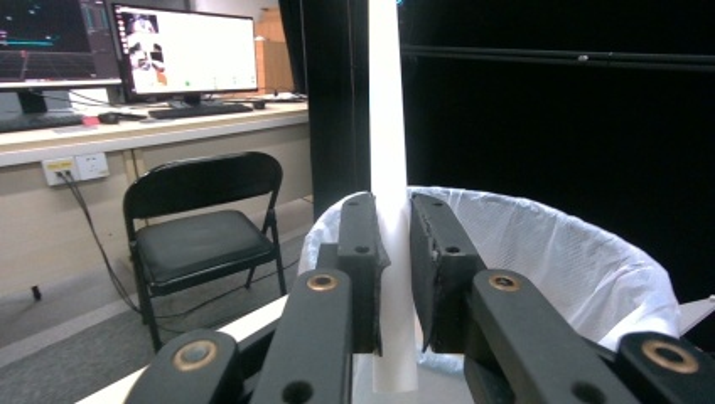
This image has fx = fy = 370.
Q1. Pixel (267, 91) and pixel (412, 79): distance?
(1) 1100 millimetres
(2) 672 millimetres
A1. (1) 1100 millimetres

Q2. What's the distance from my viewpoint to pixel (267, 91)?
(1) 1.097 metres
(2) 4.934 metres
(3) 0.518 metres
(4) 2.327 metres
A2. (4) 2.327 metres

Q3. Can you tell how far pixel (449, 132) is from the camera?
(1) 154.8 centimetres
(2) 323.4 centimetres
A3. (1) 154.8 centimetres

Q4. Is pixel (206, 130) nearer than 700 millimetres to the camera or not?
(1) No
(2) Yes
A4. (1) No

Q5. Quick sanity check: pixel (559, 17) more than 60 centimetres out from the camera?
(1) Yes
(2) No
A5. (1) Yes

